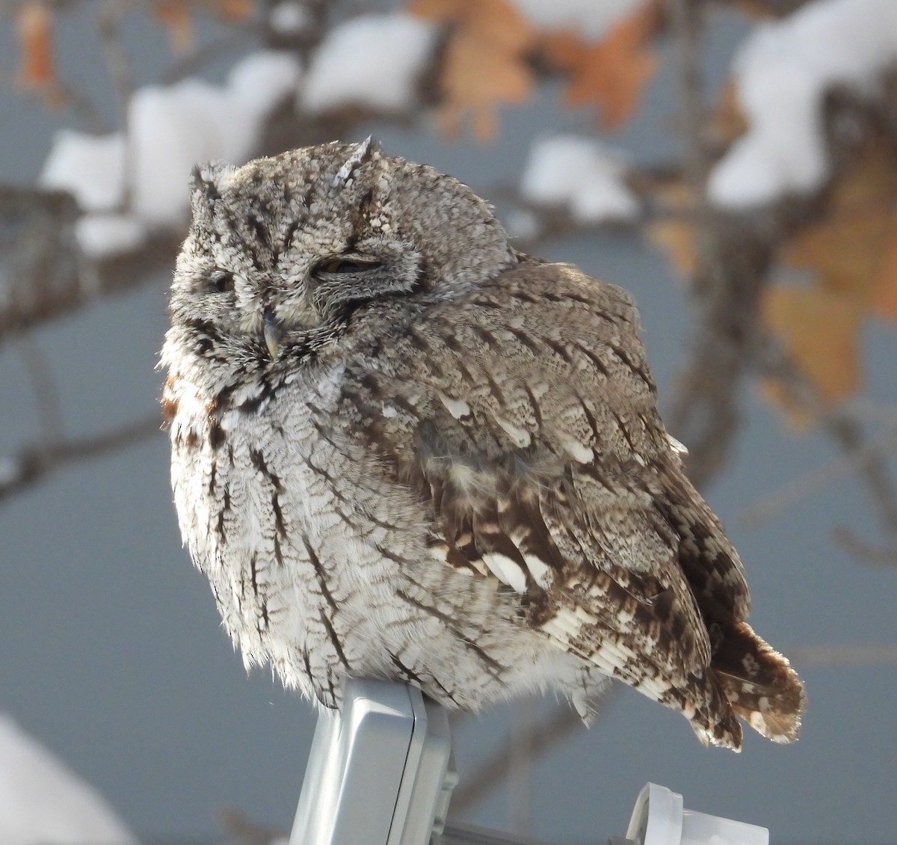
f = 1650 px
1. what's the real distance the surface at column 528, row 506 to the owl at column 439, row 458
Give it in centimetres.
2.7 centimetres
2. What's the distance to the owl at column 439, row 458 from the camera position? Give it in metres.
0.402 metres
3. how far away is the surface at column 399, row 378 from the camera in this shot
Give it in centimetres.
40.4 centimetres
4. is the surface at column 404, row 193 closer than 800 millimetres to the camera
Yes
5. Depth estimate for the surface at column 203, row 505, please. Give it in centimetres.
42.7 centimetres
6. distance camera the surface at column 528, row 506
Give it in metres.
0.412 metres
